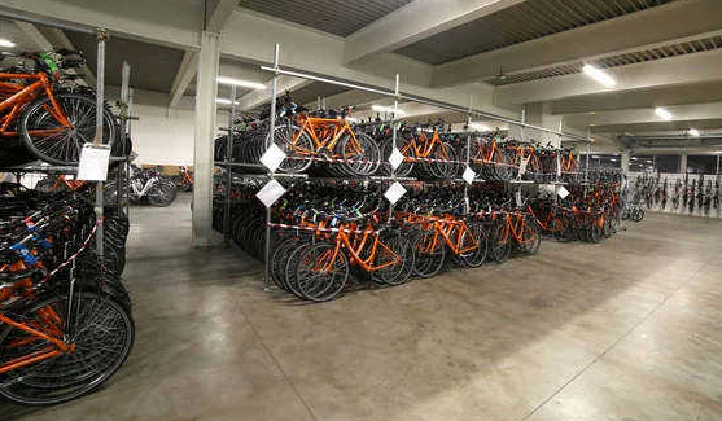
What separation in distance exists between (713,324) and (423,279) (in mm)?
2897

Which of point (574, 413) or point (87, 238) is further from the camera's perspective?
point (87, 238)

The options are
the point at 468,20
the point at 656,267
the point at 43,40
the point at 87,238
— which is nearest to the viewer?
the point at 87,238

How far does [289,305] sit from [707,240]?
11.0 meters

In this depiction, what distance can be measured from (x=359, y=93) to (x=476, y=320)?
854 cm

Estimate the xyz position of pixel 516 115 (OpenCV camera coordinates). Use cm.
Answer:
(486, -295, 1100)

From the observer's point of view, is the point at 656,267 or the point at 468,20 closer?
the point at 468,20

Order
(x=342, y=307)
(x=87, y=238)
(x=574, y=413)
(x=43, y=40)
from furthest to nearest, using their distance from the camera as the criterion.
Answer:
(x=43, y=40), (x=342, y=307), (x=87, y=238), (x=574, y=413)

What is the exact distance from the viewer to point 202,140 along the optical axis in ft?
18.9

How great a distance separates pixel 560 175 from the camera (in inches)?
320

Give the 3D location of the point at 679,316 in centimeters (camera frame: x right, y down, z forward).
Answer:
(327, 109, 358)

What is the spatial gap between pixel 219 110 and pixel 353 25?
10480 millimetres

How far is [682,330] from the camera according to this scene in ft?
10.6

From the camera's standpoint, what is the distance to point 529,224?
597 cm

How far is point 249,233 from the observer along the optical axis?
16.9ft

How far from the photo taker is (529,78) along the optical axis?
8.70m

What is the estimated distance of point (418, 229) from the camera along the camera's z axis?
445cm

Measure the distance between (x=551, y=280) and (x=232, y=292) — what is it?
3.95m

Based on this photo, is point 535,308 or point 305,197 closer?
point 535,308

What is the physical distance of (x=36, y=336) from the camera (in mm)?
1949

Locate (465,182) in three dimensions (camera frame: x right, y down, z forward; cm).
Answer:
(152, -41, 514)

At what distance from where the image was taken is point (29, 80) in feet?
7.93

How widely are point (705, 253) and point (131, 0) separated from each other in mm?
11169
